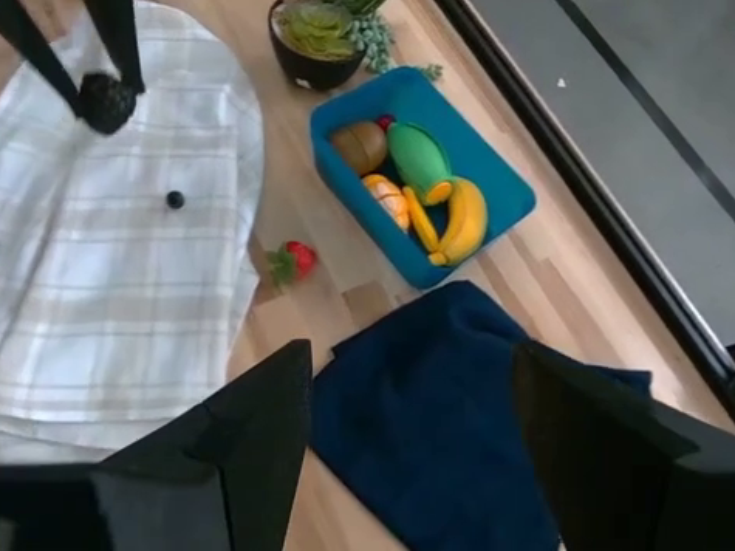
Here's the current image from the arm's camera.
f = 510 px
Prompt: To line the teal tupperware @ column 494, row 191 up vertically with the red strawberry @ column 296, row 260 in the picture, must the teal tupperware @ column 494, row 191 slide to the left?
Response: yes

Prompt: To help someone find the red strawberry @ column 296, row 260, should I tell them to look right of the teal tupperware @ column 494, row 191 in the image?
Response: no

